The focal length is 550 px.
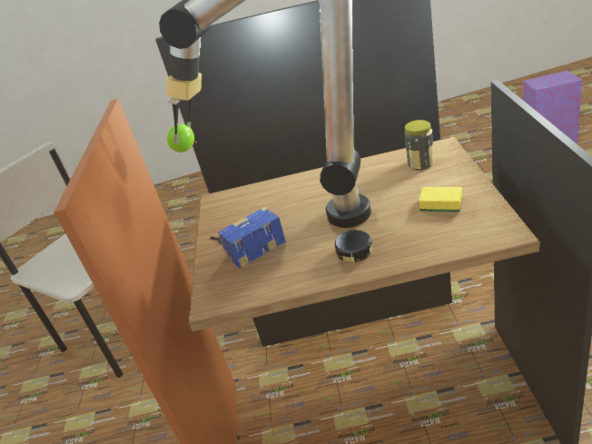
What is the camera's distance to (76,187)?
1.089 m

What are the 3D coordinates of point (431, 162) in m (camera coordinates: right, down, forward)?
(0.374, -0.163, 1.509)

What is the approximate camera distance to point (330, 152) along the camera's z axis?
1280 mm

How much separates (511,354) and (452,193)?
92.9 centimetres

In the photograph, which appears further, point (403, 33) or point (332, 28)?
point (403, 33)

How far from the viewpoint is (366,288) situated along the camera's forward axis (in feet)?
3.948

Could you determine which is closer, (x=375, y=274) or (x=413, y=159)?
(x=375, y=274)

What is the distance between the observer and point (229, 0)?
1135mm

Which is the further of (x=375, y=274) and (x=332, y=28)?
(x=375, y=274)

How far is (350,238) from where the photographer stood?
127.1 cm

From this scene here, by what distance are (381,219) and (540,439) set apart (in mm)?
941

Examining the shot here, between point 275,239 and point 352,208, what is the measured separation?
0.672 ft

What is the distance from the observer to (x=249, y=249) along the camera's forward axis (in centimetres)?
131.8

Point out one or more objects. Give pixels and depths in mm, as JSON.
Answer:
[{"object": "box", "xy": [251, 237], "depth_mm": 1309}, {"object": "sponge", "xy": [440, 199], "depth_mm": 1328}, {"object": "can", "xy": [353, 246], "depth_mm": 1244}, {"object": "jar", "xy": [419, 144], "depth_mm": 1468}]

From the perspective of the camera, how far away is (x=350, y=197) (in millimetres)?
1342

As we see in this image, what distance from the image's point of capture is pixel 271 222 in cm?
132.4

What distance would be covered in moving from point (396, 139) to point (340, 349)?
2.863ft

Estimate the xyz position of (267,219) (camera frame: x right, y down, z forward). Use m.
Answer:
(-0.069, -0.007, 1.333)
